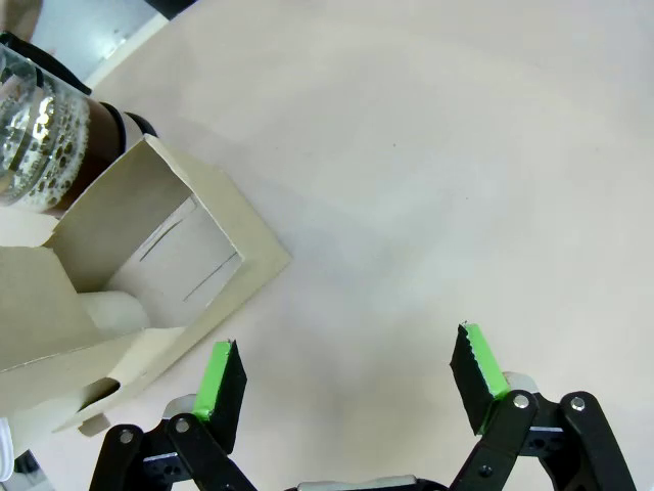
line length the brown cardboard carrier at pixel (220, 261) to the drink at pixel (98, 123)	5 inches
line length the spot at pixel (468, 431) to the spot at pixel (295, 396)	5 inches
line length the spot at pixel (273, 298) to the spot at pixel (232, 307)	1 inch
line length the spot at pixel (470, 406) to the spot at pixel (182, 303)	8 inches
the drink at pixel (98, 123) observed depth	8 inches
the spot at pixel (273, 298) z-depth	10 inches
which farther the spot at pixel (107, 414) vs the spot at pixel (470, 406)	the spot at pixel (107, 414)
